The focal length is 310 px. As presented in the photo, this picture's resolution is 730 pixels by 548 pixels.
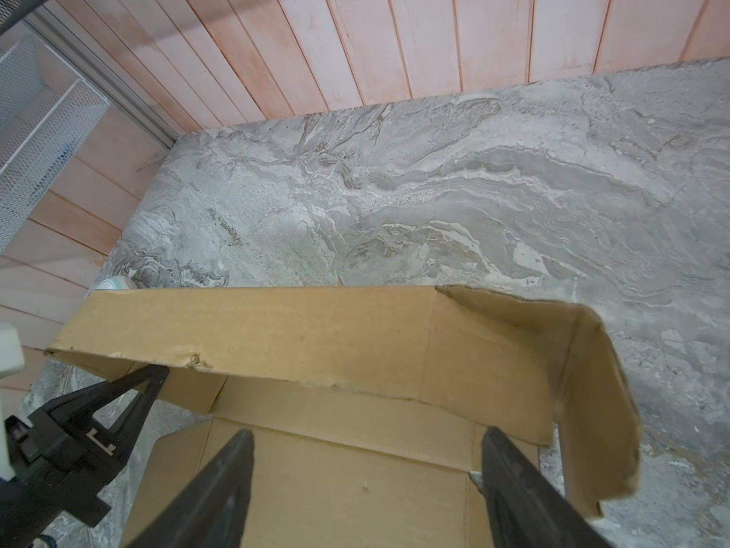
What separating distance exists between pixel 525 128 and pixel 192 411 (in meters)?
0.477

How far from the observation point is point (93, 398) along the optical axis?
243mm

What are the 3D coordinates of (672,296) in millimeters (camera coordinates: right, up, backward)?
(231, -16, -231)

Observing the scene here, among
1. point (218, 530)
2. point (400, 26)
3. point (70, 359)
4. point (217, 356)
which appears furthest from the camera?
point (400, 26)

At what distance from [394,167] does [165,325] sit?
29.7cm

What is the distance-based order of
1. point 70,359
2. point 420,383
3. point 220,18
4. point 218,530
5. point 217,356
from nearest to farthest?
1. point 218,530
2. point 420,383
3. point 217,356
4. point 70,359
5. point 220,18

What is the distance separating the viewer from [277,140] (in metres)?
0.509

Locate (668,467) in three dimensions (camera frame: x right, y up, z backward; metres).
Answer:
(0.193, -0.115, -0.198)

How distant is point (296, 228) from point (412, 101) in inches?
8.97

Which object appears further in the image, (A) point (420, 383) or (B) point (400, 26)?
(B) point (400, 26)

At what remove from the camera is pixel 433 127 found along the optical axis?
39.0cm

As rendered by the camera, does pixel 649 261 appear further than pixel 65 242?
No

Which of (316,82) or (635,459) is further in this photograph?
(316,82)

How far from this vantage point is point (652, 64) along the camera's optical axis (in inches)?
12.39

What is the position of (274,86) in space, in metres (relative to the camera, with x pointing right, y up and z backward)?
(-0.145, 0.283, -0.492)

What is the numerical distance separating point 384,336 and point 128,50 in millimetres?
678

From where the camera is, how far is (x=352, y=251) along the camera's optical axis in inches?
14.15

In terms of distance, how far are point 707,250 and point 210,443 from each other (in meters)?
0.469

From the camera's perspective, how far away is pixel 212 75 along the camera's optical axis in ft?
1.678

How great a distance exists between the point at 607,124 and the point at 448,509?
358 mm

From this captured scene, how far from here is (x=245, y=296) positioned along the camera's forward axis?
177 mm

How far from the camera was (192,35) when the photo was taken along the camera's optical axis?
0.459m

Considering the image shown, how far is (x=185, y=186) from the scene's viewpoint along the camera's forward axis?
0.562 meters
